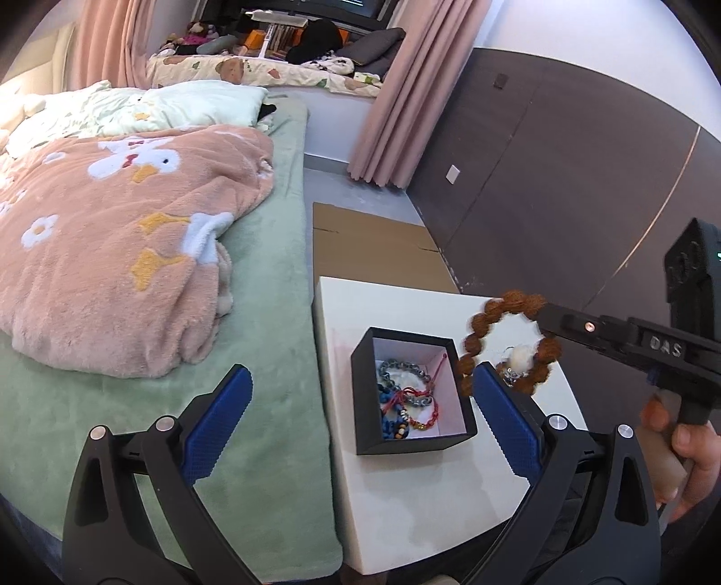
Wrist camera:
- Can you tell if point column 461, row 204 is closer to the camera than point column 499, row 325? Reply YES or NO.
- NO
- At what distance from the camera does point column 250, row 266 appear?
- Point column 250, row 266 sits about 1.2 ft away.
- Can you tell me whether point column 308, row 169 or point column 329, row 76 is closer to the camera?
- Point column 329, row 76 is the nearer one.
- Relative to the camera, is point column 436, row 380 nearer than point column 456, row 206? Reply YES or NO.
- YES
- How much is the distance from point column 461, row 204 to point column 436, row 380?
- That's roughly 4.0 ft.
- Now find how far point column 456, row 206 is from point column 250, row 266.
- Somewhere around 4.1 ft.
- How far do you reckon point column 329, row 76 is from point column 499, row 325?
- About 5.3 ft, straight-line.
